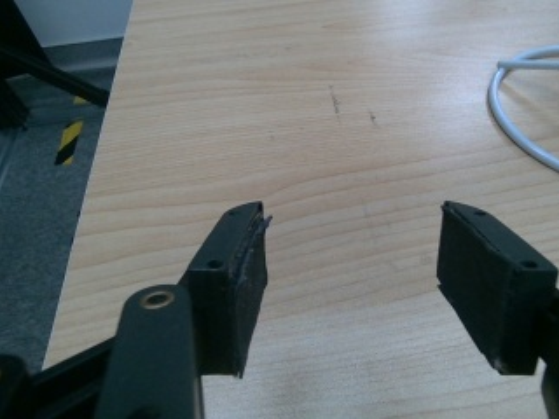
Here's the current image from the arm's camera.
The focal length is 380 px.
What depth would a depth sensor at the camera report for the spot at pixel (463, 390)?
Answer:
roughly 136mm
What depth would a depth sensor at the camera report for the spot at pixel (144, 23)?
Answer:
roughly 329mm
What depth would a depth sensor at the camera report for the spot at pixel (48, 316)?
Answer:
roughly 911mm
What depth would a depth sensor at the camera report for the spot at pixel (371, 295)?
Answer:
roughly 163mm
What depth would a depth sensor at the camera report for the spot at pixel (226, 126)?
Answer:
roughly 240mm
